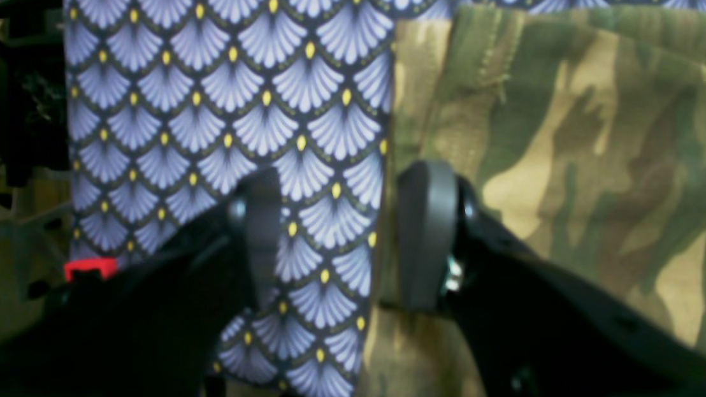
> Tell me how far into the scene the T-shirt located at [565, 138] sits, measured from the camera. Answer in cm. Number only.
12.7
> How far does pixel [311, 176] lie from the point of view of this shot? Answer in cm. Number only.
15.5
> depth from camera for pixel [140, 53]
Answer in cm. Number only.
17.6
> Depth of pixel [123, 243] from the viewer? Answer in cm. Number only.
18.8
